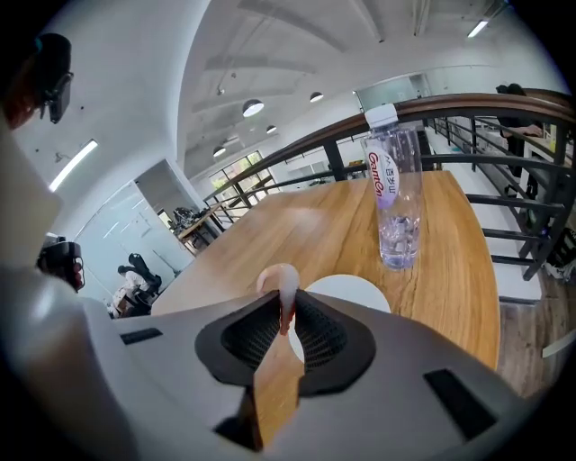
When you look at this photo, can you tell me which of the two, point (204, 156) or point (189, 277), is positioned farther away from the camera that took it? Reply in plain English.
Between point (204, 156) and point (189, 277), the greater distance from the camera belongs to point (204, 156).
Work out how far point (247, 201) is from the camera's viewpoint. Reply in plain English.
Along the camera's viewing axis, point (247, 201) is 62.6 in out.
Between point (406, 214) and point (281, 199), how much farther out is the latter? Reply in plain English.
From the camera, point (281, 199) is more distant than point (406, 214) by 22.7 in.
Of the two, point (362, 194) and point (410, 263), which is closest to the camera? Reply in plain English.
Between point (362, 194) and point (410, 263), the one closer to the camera is point (410, 263).
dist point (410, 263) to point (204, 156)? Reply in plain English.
The distance from point (410, 263) to point (204, 156) is 251.4 in.
